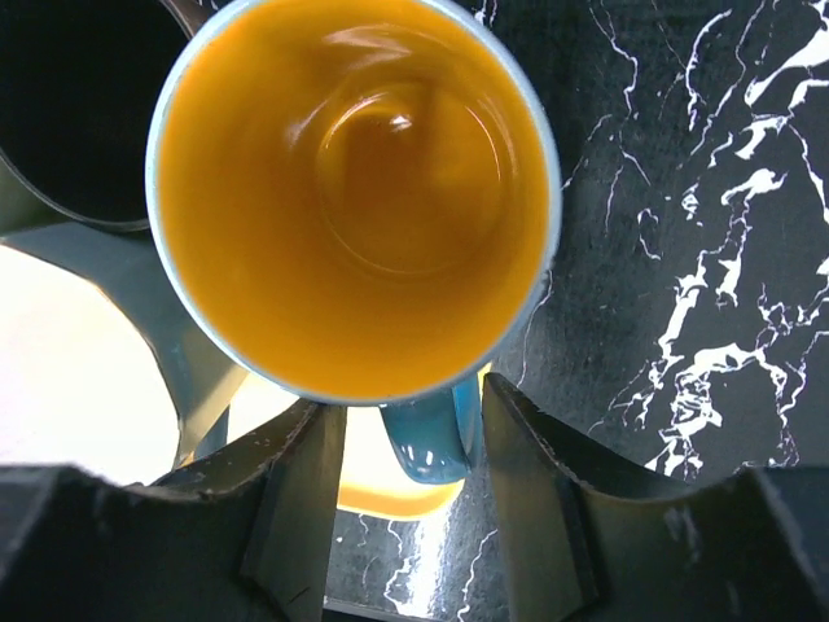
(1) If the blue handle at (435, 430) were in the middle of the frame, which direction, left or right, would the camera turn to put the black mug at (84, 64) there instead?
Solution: left
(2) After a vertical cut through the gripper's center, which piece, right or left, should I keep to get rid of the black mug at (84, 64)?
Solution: right
